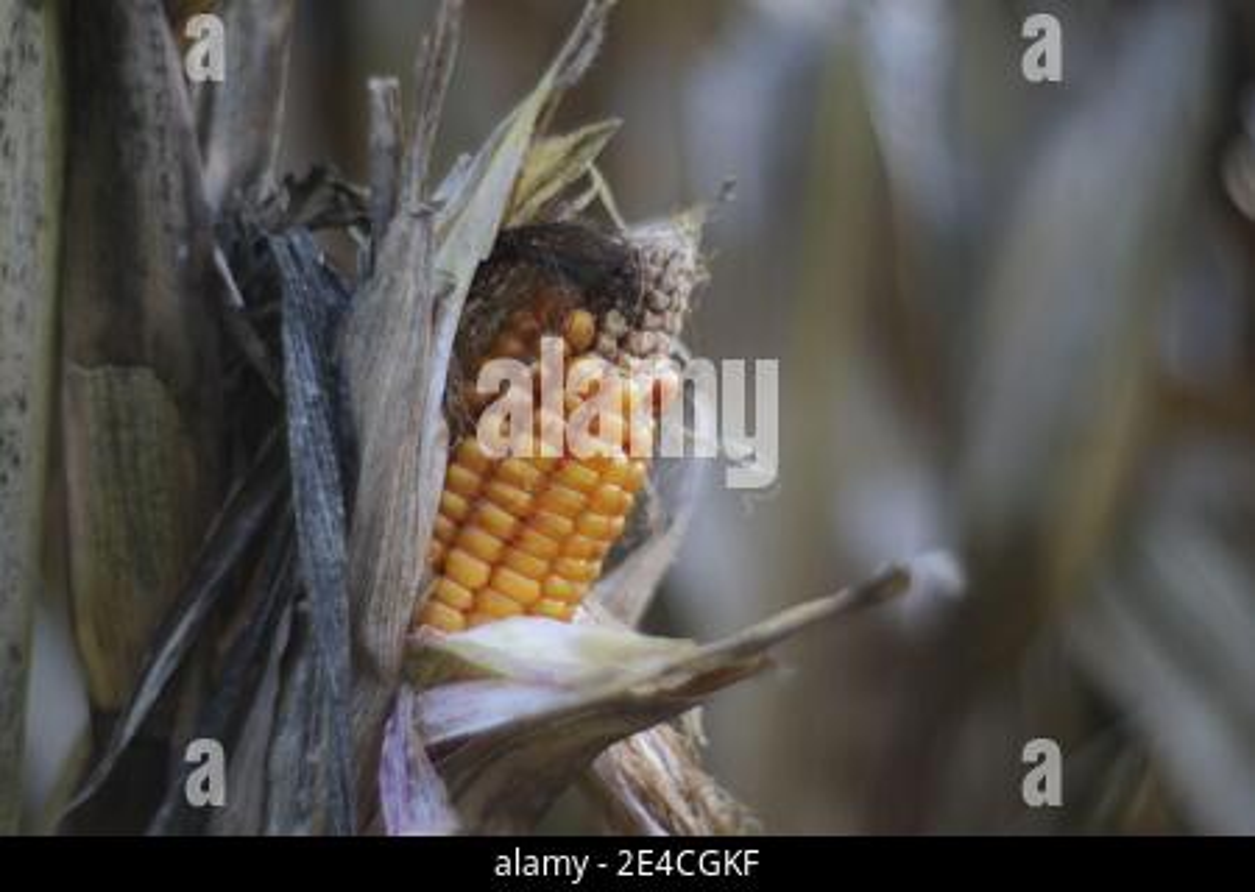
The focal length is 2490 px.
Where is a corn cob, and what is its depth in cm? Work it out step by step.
Pixel: (553, 497)
Opposite edges: (455, 631), (656, 266)
Size in the image = √((656 − 455)² + (631 − 266)²) = 417 px
Physical size ≈ 12.0 cm
Depth = focal length × physical size ÷ size in the image = 2490 × 12.0 ÷ 417 = 71.7 cm
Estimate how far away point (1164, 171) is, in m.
0.805
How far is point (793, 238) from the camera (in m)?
0.805
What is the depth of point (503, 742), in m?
0.709
